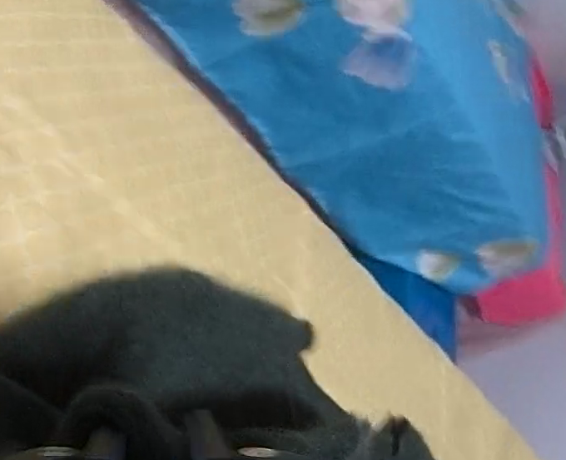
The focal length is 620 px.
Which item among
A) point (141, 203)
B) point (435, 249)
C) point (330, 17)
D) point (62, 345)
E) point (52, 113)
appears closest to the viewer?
point (62, 345)

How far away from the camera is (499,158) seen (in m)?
0.94

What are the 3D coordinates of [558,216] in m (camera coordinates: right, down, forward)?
(0.611, -0.038, 1.284)

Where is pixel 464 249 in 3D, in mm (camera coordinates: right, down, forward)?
(328, 32, 1094)

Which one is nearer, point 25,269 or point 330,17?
point 25,269

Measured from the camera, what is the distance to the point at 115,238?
228 mm

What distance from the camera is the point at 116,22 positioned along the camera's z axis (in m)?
0.26

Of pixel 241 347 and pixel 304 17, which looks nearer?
pixel 241 347

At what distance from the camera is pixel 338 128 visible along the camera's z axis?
0.87 meters

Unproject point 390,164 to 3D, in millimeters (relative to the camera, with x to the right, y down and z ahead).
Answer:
(163, -98, 925)

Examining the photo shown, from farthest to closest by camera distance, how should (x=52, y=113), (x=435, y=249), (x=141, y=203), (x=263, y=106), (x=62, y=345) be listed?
1. (x=435, y=249)
2. (x=263, y=106)
3. (x=141, y=203)
4. (x=52, y=113)
5. (x=62, y=345)

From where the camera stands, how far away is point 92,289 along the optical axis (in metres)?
0.21

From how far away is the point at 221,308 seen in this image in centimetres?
24.8

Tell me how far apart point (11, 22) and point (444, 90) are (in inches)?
27.04

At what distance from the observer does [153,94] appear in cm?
26.6

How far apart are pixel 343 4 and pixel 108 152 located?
538 mm

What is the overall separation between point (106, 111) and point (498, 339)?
131.5cm

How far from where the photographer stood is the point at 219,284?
253 mm

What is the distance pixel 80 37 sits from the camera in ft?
0.76

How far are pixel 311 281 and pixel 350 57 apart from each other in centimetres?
48.7

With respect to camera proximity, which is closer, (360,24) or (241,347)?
(241,347)

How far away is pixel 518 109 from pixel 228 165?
0.99 m

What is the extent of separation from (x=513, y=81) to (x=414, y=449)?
0.94 meters
